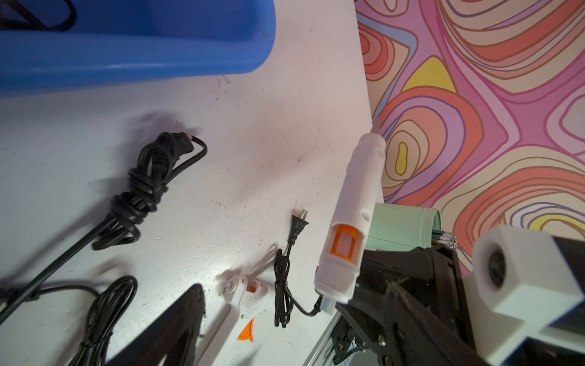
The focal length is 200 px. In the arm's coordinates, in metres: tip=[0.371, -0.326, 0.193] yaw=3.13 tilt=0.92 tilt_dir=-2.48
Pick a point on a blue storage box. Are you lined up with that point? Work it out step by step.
Blue storage box: pixel (129, 40)
Spot straight below the gripper: (176, 236)
Error right in the picture: about -0.058 m
Error up in the picture: about 0.110 m
Picture right, in the arm's axes = (cos(yaw), sin(yaw)) = (cos(3.13), sin(3.13)) = (-1.000, 0.012)
Picture up, in the arm's axes = (-sin(yaw), cos(yaw)) = (-0.012, -1.000)
Move = error right * picture right + error up * picture up = -0.058 * (-1.000, 0.012) + 0.110 * (-0.012, -1.000) = (0.057, -0.111) m
Goal = tip + move = (0.371, -0.326) + (0.057, -0.111) = (0.428, -0.437) m
Length of the move = sqrt(0.057^2 + (-0.111)^2) = 0.125 m
Lined up (within 0.02 m)? 0.125 >= 0.02, so no
